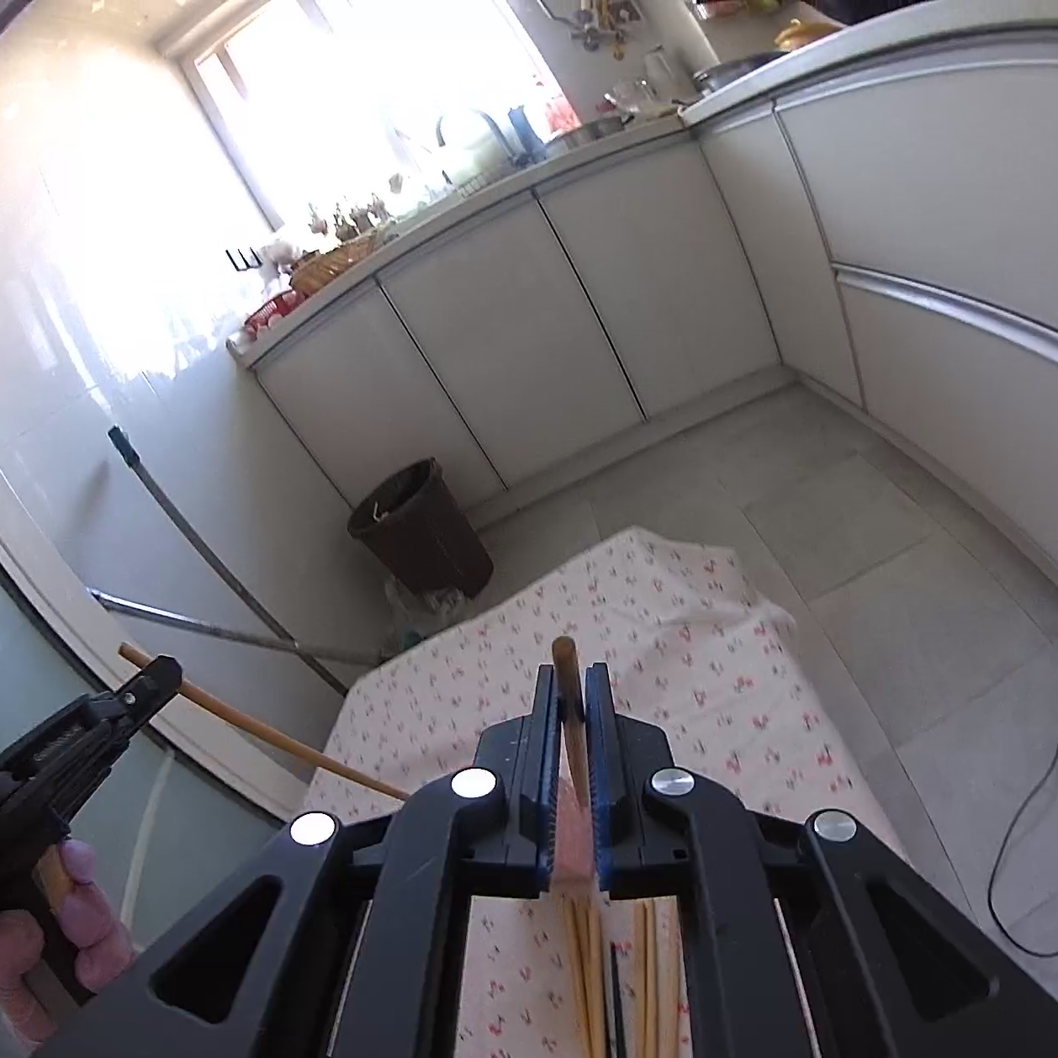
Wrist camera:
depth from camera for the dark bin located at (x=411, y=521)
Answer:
Around 40.9 in.
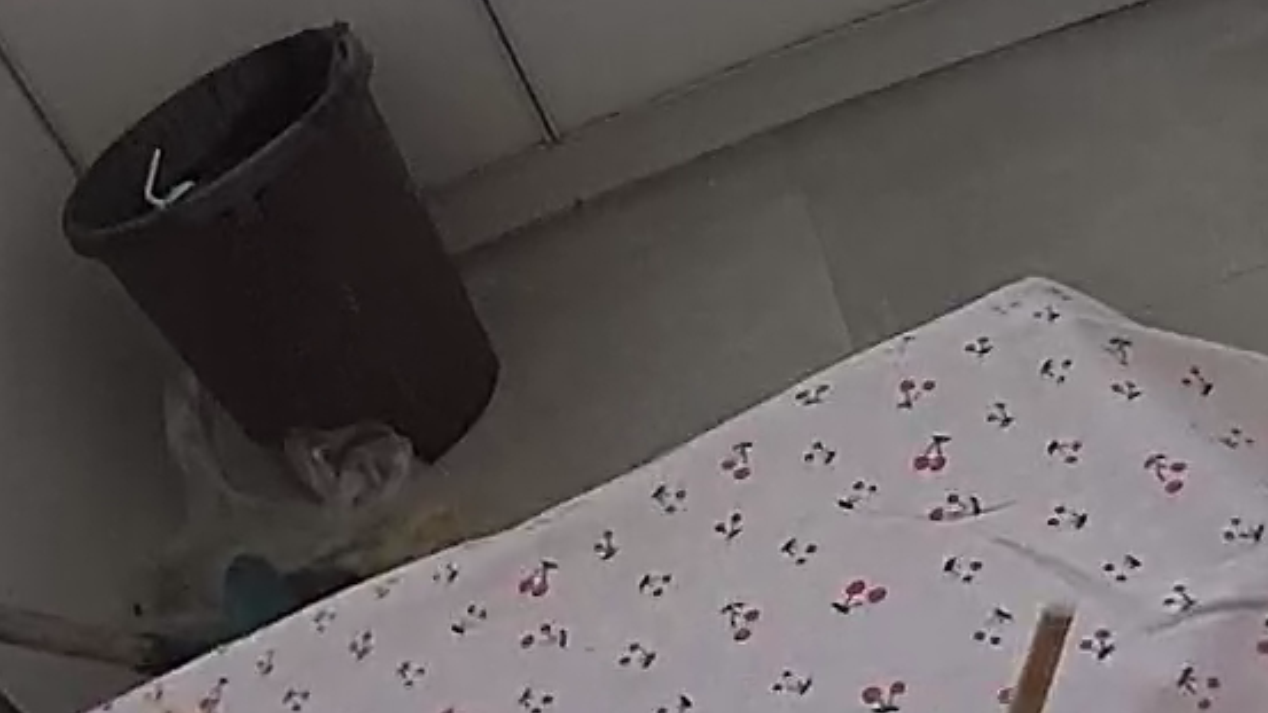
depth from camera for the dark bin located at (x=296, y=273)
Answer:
Around 36.5 in.
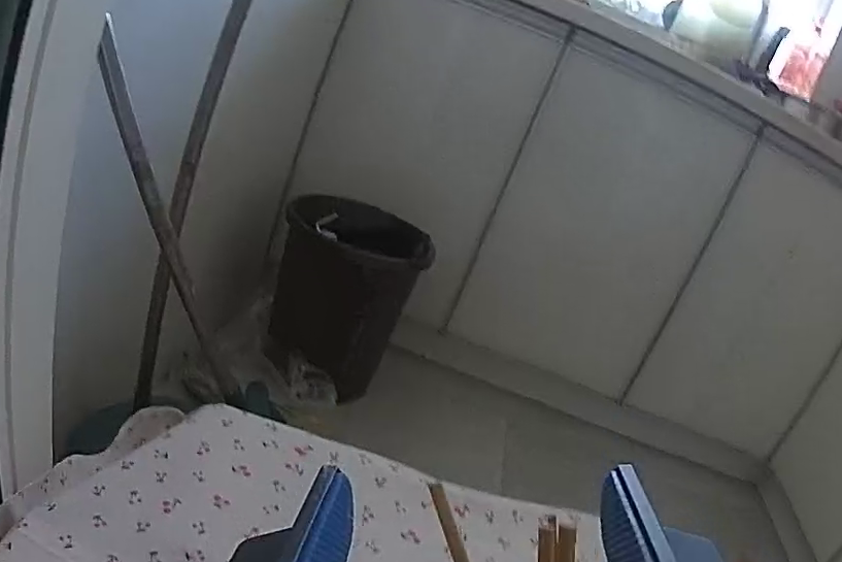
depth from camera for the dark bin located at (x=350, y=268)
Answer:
Around 36.9 in.
